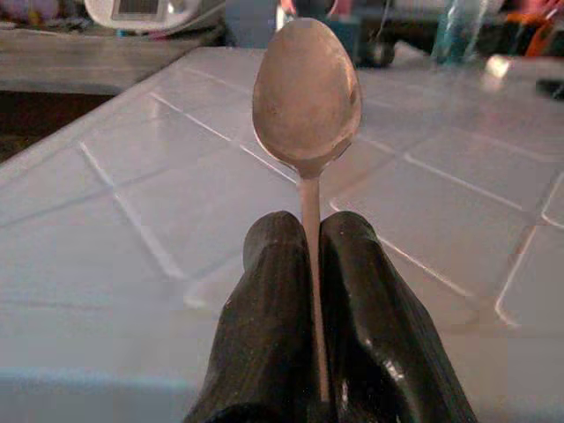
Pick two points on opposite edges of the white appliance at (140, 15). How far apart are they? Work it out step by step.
Actual size ≈ 28.8 cm
Endpoints: (90, 15), (220, 15)
Size in pixels = 220 - 90 = 130 px
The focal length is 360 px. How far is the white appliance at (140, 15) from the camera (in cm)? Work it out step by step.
Depth = focal length · actual size / size in pixels = 360 · 28.8 / 130 = 79.8 cm
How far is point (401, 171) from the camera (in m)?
0.258
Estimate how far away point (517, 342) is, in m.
0.134
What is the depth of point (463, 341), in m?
0.136
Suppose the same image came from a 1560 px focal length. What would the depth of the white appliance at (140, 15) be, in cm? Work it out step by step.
Depth = focal length · actual size / size in pixels = 1560 · 28.8 / 130 = 345.6 cm
